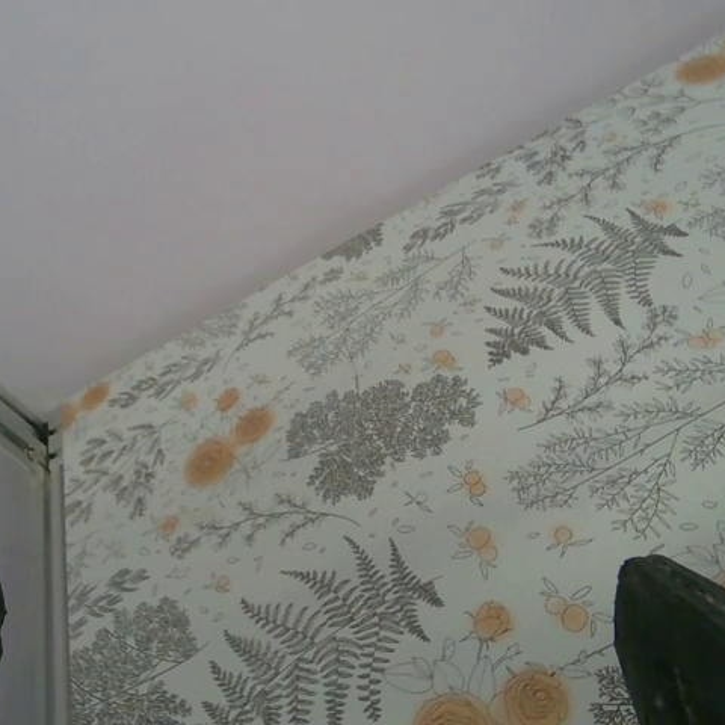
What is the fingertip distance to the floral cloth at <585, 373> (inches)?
Right now, the floral cloth at <585, 373> is 13.4 inches from the gripper tips.
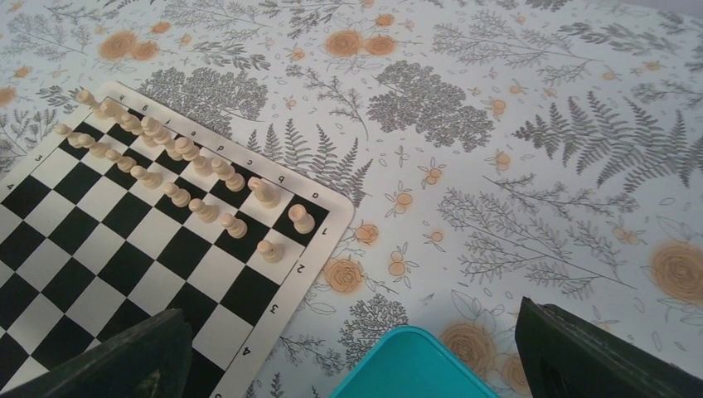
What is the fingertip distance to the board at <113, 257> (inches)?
Right now, the board at <113, 257> is 12.1 inches from the gripper tips.
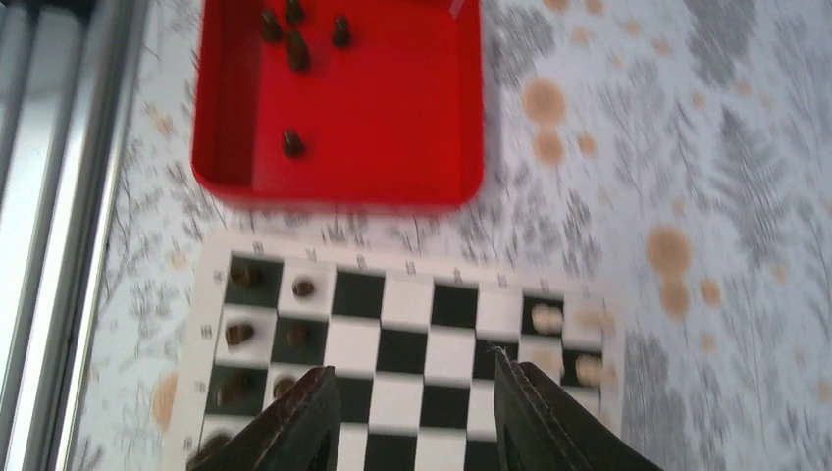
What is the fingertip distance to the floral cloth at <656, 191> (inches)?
Right now, the floral cloth at <656, 191> is 14.3 inches from the gripper tips.
